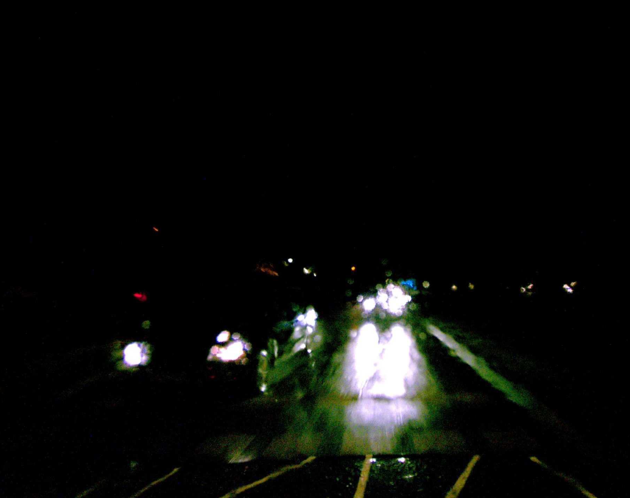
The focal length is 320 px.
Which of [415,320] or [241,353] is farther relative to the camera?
[415,320]

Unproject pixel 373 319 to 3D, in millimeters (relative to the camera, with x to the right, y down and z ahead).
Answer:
(2742, 3306, 14748)

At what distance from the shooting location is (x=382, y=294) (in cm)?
1721

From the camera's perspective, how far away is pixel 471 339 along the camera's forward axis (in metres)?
7.50

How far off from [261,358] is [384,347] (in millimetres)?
4152

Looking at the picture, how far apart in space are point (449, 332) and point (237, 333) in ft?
21.4

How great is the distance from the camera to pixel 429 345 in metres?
7.82

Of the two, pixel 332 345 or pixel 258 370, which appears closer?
pixel 258 370

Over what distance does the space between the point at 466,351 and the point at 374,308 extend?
1056cm

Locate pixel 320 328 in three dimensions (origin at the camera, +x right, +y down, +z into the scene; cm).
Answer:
(20, 345, 1379)

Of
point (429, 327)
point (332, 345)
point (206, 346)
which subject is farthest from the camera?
point (429, 327)

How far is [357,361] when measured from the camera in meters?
6.87

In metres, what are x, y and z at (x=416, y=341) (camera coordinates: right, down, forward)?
(2.86, 2.61, 8.52)

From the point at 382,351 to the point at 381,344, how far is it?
751 mm

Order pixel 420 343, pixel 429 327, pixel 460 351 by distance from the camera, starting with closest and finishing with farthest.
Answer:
pixel 460 351, pixel 420 343, pixel 429 327

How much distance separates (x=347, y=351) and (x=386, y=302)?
916 cm

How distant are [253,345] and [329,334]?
7429 mm

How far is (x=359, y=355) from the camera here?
25.0 feet

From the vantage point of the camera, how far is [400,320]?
13483mm

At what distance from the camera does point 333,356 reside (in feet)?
25.4

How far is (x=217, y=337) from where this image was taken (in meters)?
4.41

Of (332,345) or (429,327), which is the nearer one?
(332,345)

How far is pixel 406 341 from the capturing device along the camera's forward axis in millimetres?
8571
